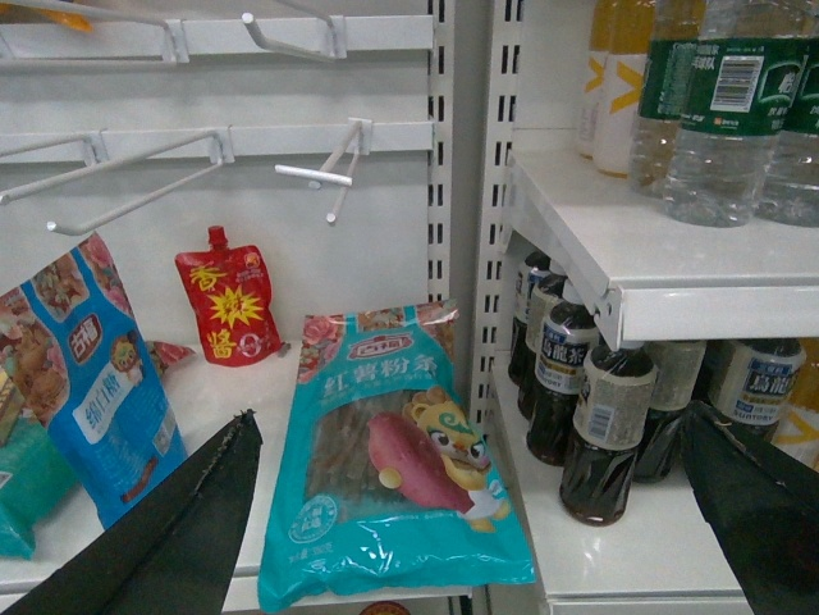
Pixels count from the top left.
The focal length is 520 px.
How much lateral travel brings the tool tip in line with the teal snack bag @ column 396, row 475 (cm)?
2.7cm left

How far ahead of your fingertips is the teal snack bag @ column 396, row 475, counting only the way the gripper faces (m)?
Approx. 0.223m

